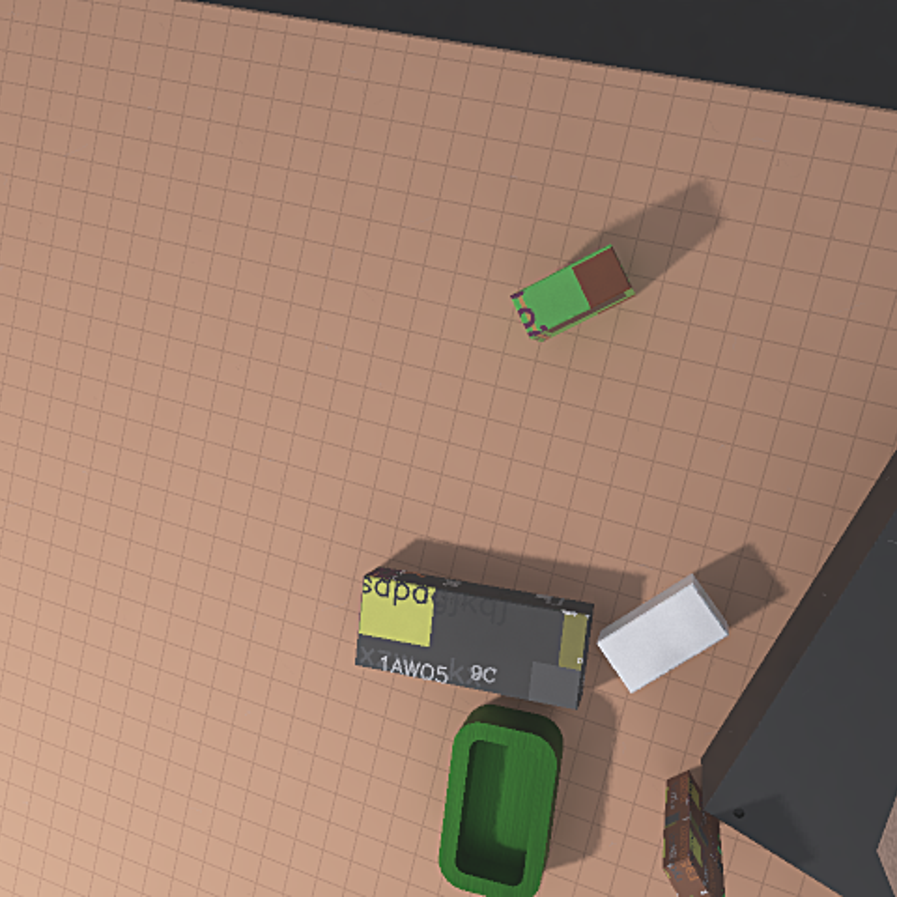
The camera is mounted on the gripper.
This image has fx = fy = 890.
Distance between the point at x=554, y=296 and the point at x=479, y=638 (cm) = 17.4
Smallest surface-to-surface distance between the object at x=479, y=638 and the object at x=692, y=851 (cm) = 6.0
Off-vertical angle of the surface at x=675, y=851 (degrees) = 0
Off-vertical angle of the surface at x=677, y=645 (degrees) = 90
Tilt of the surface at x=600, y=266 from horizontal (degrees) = 0
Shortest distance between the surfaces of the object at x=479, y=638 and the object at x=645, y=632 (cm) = 0.5
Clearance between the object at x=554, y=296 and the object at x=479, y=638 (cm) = 13.0
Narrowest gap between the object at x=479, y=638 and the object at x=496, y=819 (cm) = 1.5
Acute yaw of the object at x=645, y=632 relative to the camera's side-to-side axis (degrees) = 36
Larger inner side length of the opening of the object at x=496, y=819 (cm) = 7.2
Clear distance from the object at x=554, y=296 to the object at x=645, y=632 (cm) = 13.8
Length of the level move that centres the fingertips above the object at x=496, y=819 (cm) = 18.2
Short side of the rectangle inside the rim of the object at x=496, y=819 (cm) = 3.6
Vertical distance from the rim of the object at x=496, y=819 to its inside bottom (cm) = 1.8
